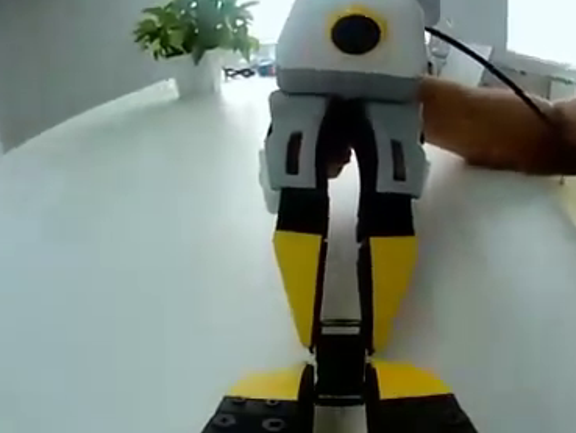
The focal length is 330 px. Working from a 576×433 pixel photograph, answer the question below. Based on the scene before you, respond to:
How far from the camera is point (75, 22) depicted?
1.76m

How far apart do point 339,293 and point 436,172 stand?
194 mm

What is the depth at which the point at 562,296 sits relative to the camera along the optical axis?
144 millimetres

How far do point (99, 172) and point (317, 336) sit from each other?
1.339 feet

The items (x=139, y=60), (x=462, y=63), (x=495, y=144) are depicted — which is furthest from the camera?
(x=139, y=60)

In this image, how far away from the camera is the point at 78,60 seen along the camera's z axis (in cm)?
190.6

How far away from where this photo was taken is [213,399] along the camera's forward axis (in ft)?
0.42

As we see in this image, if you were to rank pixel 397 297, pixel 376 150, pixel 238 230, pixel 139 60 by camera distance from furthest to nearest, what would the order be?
1. pixel 139 60
2. pixel 238 230
3. pixel 376 150
4. pixel 397 297

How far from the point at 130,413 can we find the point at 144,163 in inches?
13.85

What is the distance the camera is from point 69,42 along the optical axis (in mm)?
1829

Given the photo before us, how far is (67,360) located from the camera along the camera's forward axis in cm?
14.6

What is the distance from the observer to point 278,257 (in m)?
0.14

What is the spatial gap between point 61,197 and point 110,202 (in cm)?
10.2

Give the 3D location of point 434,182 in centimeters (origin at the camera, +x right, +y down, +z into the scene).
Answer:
(13.7, -3.2, 28.8)

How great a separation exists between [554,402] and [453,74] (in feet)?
5.69

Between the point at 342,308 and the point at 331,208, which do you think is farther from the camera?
the point at 331,208

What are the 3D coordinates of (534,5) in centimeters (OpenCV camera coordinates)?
(165.3, -148.6, 147.1)

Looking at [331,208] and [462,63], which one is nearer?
[331,208]

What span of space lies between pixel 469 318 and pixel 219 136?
41.7 cm

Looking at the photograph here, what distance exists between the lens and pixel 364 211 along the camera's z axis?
146 mm

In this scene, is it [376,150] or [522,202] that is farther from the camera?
[522,202]

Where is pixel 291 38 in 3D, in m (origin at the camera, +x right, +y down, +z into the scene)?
(-0.001, -0.085, 0.143)

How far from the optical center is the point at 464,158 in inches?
12.54
